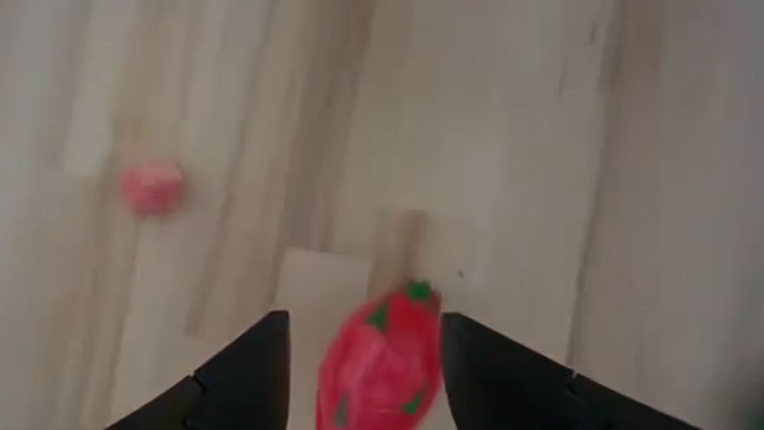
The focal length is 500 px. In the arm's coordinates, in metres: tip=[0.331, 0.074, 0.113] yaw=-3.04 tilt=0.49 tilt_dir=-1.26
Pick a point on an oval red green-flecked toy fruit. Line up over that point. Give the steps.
Oval red green-flecked toy fruit: pixel (375, 375)
Spot straight below the gripper: (372, 331)
Gap right in the picture ≈ 0.001 m
Gap up in the picture ≈ -0.016 m
Picture right, in the arm's axes = (cos(yaw), sin(yaw)) = (cos(-3.04), sin(-3.04)) = (-0.995, -0.101)
Picture up, in the arm's axes = (-sin(yaw), cos(yaw)) = (0.101, -0.995)
Move = gap right · picture right + gap up · picture up = 0.001 · (-0.995, -0.101) + (-0.016) · (0.101, -0.995) = (-0.003, 0.016) m
Goal = tip + move = (0.331, 0.074) + (-0.003, 0.016) = (0.328, 0.090) m
Distance to move = √((-0.003)² + 0.016²) = 0.016 m
Lined up to begin with (within 0.02 m)? 0.016 < 0.02, so yes
